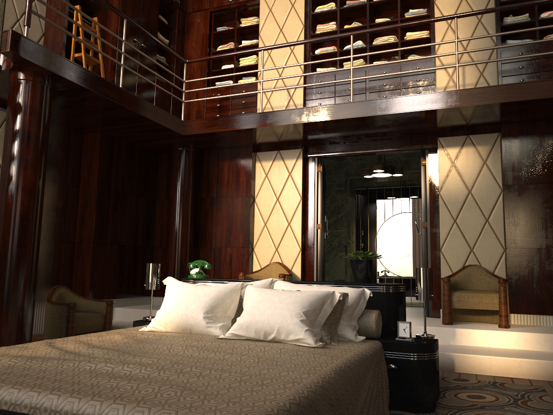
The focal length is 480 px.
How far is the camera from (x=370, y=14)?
18.7ft

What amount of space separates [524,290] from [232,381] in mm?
3858

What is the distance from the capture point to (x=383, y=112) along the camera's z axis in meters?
4.52

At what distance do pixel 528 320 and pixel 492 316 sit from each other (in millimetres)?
312

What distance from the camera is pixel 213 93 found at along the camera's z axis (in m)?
6.22

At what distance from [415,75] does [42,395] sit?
16.1 feet

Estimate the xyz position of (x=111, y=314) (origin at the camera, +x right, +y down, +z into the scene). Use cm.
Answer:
(-154, 100, 448)

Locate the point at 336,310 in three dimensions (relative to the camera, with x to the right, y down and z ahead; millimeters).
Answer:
(312, 536, 2483)

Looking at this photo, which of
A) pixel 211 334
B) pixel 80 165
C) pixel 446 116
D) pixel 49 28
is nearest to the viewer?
pixel 211 334

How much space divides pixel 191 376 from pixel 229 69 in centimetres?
532

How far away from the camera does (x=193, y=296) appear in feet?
8.32

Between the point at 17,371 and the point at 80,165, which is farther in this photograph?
the point at 80,165

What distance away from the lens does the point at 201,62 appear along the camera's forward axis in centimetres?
634

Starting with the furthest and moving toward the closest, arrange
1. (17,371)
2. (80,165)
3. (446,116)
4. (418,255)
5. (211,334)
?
(418,255), (80,165), (446,116), (211,334), (17,371)

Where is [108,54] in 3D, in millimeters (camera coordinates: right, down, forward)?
(-1860, -1698, 5312)

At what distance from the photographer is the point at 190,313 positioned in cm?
248

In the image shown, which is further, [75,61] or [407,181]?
[407,181]

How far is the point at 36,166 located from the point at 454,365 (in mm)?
3497

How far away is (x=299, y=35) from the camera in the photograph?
5801 mm

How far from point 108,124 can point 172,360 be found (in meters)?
3.72

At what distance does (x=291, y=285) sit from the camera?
9.32 feet

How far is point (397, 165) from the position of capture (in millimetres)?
6739

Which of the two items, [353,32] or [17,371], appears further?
[353,32]
